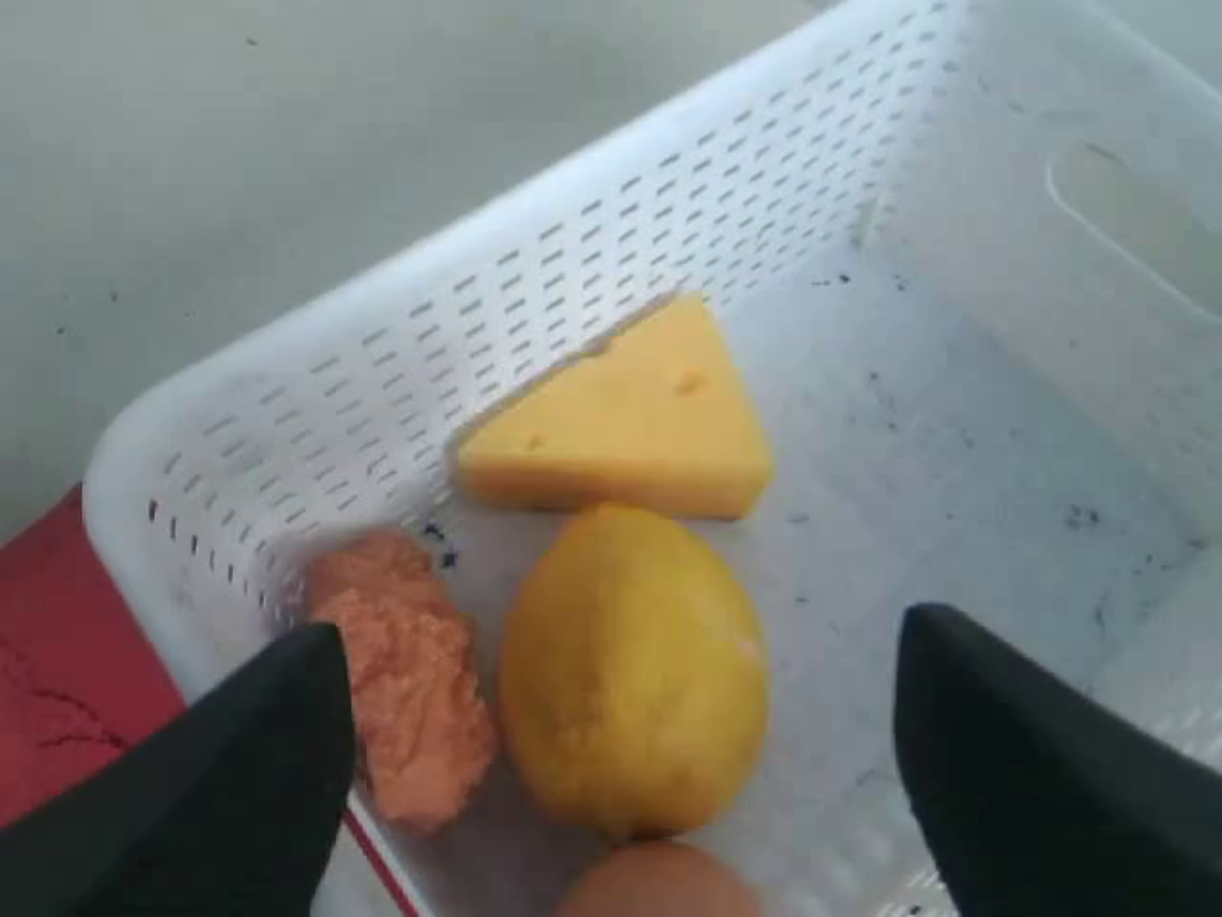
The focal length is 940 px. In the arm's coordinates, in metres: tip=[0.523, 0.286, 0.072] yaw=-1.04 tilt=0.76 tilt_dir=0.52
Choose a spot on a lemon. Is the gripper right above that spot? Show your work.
Lemon: pixel (634, 658)
Where the gripper would land: (605, 722)
Offset right in the image ≈ 0.005 m
Offset up in the image ≈ 0.011 m
Image right, in the arm's axes = (cos(yaw), sin(yaw)) = (cos(-1.04), sin(-1.04)) = (0.506, -0.862)
Image up, in the arm's axes = (-sin(yaw), cos(yaw)) = (0.862, 0.506)
Move = offset right × image right + offset up × image up = 0.005 × (0.506, -0.862) + 0.011 × (0.862, 0.506) = (0.012, 0.001) m
Goal = tip + move = (0.523, 0.286) + (0.012, 0.001) = (0.535, 0.287) m
Length of the move = √(0.012² + 0.001²) = 0.012 m
Lined up (within 0.02 m)? 0.012 < 0.02, so yes
